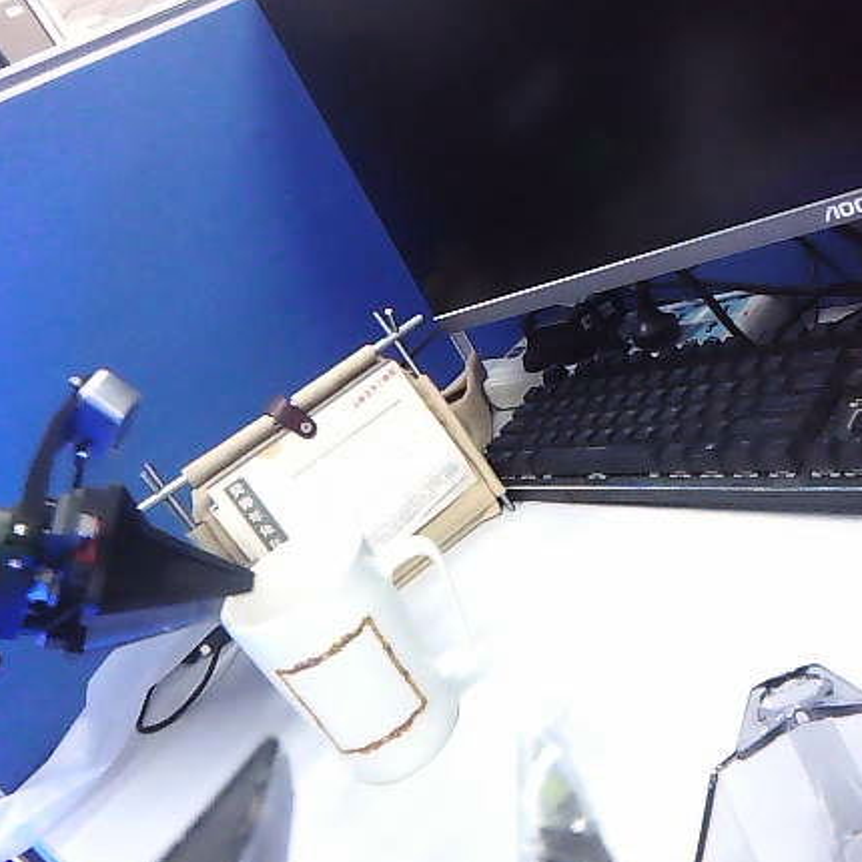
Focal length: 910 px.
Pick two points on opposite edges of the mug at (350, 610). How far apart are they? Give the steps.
Real size ≈ 13.5 cm
Opposite edges: (288, 543), (454, 722)
Size in the image = √((454 − 288)² + (722 − 543)²) = 244 px
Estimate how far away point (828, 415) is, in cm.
51.5
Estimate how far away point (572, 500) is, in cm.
64.7
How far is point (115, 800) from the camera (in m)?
0.610
